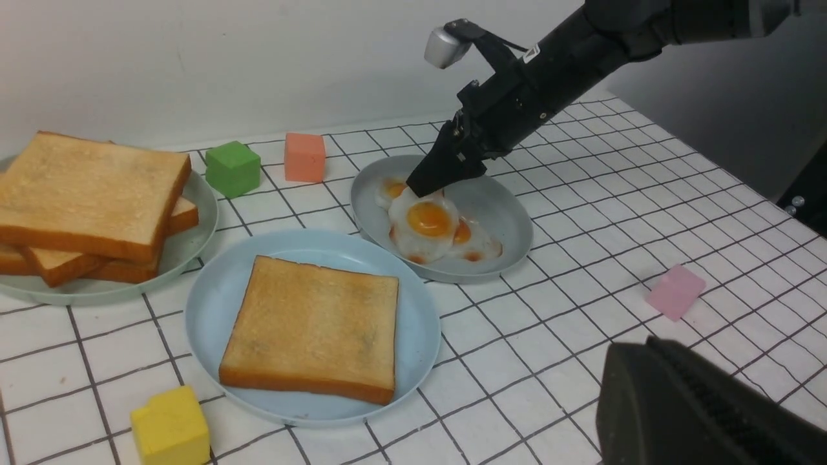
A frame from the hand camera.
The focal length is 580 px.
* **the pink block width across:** 0.04 m.
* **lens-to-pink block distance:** 0.56 m.
